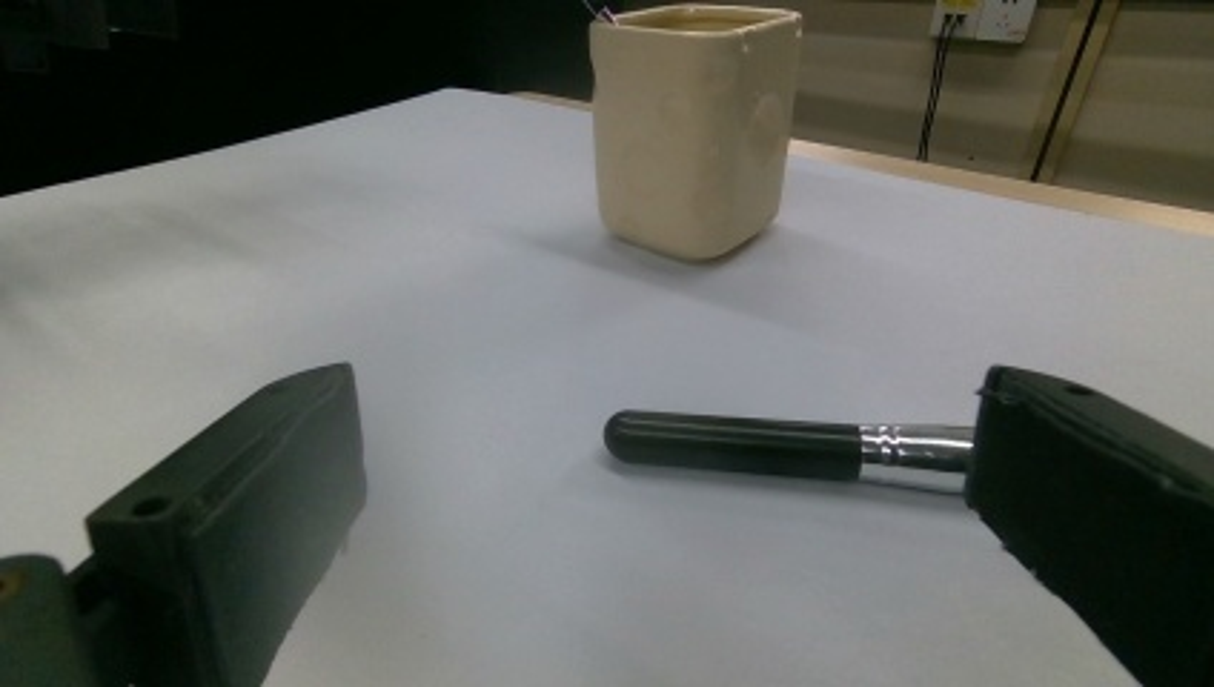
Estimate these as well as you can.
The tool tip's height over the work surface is 0.079 metres.
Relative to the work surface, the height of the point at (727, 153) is 0.058 metres.
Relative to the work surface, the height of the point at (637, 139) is 0.062 metres.
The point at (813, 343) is 0.000 metres above the work surface.
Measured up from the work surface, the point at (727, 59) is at 0.099 metres.
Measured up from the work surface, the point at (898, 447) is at 0.015 metres.
